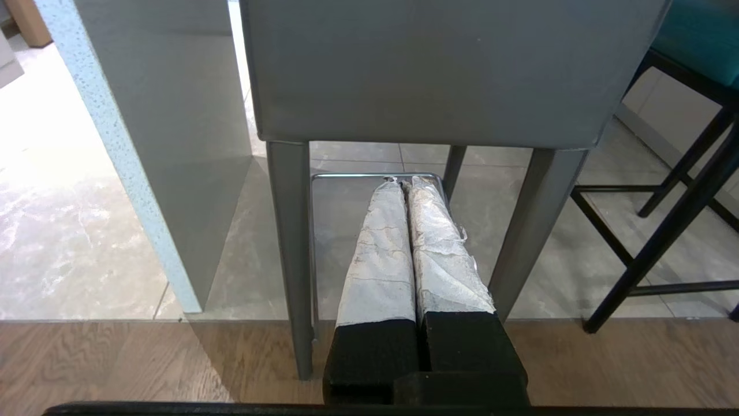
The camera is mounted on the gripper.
I want to know how far the spot at (19, 141) is from the camera. Measure in cm. Leave out the unit.
119.7
Depth estimate for the spot at (493, 100), please. Measure in cm. Leave out the unit.
37.0
what is distance of the spot at (532, 18) to the camera
Measure in cm. Leave out the unit.
31.8
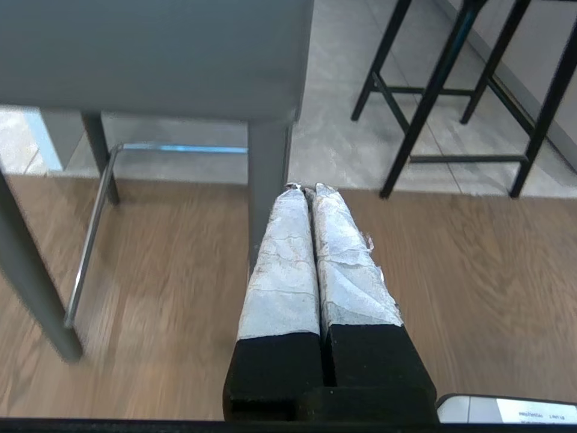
I want to know how far the spot at (42, 224) is from the camera. Measure in cm. Leave out the unit.
90.4
Depth estimate for the spot at (493, 349), please. Measure in cm. Leave out the unit.
81.7
what is distance of the spot at (211, 227) to the camera
Measure in cm. Leave out the unit.
95.2
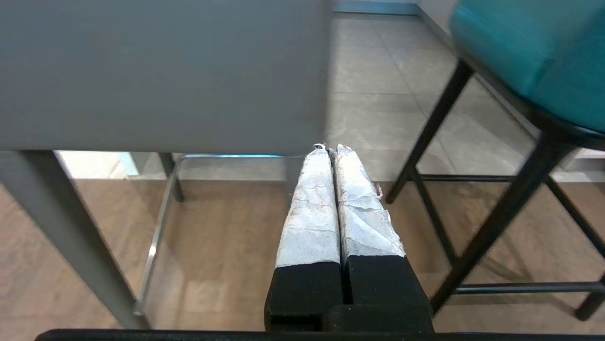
I want to know how far the spot at (444, 46) is from the camera. Measure in cm. Leave out the unit.
190.1
Depth estimate for the spot at (153, 116), please. Measure in cm. Leave out the unit.
29.0
what is distance of the spot at (343, 58) to the camera
Measure in cm. Leave out the unit.
174.8
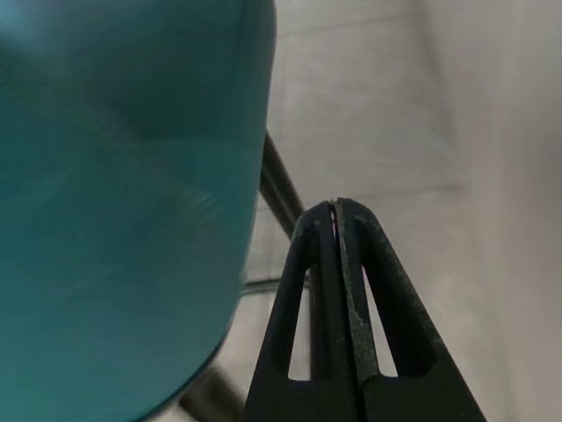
I want to know how far the spot at (493, 374) is from the camera. Measure in cm. Leave out the unit.
75.3
Depth estimate for the spot at (362, 106), please. Measure in cm. Leave out the unit.
119.0
what is distance of the spot at (321, 185) to the camera
Measure in cm. Leave out the unit.
106.5
